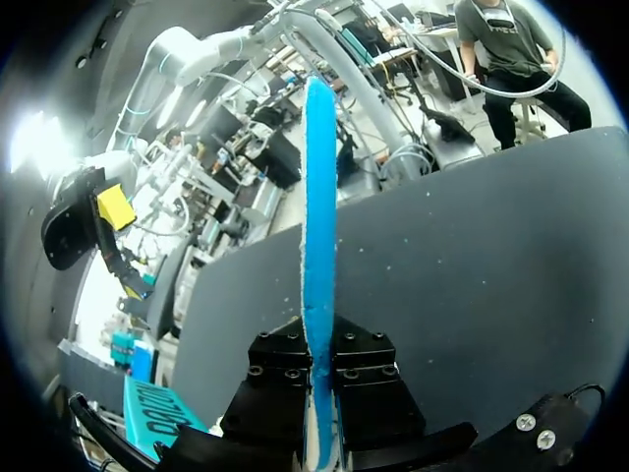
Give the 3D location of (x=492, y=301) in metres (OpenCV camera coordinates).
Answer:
(0.139, 0.048, 0.120)

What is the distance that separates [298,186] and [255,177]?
0.501 m

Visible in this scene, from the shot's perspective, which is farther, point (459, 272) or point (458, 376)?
point (459, 272)

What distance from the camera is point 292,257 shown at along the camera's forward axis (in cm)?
31.4

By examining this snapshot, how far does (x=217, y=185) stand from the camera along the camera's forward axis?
77.04 inches

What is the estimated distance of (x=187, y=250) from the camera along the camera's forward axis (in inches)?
42.82

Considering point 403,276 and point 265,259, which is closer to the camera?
point 403,276

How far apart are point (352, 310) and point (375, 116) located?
2.883 feet

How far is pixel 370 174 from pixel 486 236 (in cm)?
91.2

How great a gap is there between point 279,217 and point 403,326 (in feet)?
6.356

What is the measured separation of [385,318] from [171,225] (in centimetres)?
400.5

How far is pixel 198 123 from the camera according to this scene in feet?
12.199

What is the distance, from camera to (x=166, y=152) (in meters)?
1.537

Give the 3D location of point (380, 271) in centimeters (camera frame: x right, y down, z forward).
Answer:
(6.2, 3.1, 20.8)

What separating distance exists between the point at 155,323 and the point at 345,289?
1.288m

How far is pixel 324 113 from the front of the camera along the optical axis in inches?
2.48

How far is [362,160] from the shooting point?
1.084m

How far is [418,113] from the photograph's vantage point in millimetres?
1531

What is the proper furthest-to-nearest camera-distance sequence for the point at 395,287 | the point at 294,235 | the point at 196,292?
the point at 196,292 → the point at 294,235 → the point at 395,287

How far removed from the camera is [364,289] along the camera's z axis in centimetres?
20.9

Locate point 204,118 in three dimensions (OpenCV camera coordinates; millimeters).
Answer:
(-2760, -2957, 3767)

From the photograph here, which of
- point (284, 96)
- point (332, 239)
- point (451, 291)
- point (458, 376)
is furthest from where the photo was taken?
point (284, 96)

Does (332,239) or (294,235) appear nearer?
(332,239)
